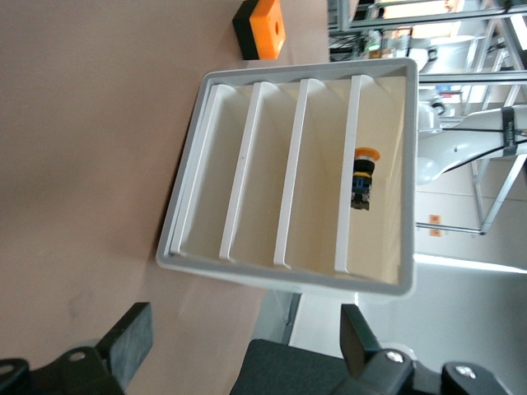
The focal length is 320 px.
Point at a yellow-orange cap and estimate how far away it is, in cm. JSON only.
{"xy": [362, 177], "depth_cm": 40.5}
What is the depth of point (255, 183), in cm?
44.3
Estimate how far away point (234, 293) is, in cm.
65.7
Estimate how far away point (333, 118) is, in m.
0.495
